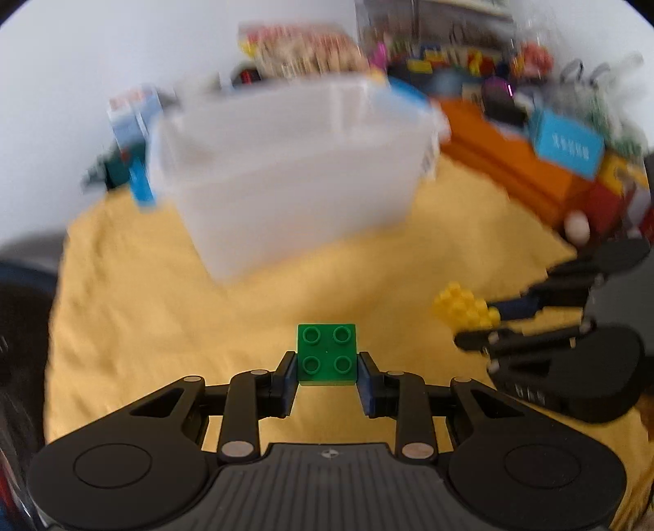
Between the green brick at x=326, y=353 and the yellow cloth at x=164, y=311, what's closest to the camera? green brick
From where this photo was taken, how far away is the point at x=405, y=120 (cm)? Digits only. 29.8
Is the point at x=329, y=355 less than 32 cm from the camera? Yes
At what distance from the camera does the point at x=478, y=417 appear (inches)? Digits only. 2.7
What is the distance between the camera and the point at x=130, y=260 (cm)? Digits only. 30.6
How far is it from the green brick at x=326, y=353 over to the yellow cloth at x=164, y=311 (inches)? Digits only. 7.9
